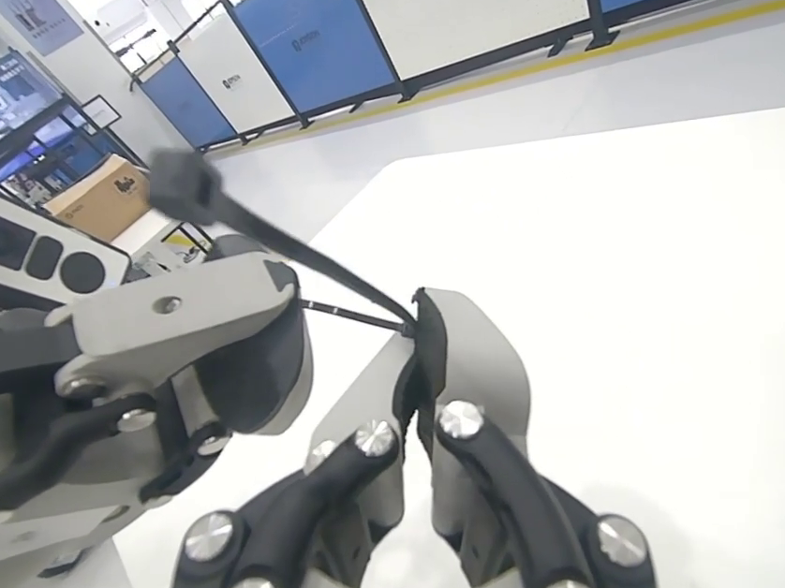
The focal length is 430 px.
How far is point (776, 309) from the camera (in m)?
0.243
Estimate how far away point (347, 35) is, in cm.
279.2
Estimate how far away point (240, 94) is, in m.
3.763
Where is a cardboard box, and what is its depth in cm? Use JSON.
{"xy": [109, 199], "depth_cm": 138.2}
